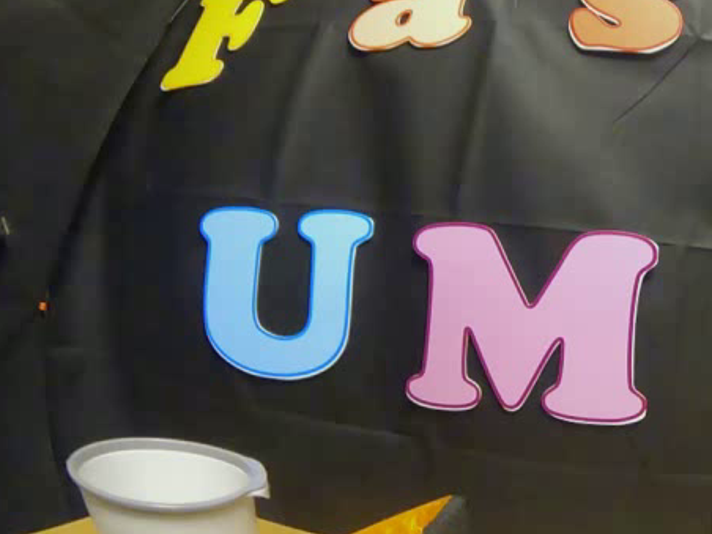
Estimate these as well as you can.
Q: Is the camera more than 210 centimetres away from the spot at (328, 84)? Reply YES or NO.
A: NO
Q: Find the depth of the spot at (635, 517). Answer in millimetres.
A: ~570 millimetres
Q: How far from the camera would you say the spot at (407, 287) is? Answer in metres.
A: ~0.740 metres
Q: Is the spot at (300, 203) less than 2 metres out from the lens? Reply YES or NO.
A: YES
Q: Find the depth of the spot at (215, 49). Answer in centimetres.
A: ~95.0 centimetres
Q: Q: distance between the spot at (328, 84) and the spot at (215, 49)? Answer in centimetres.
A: ~31.6 centimetres
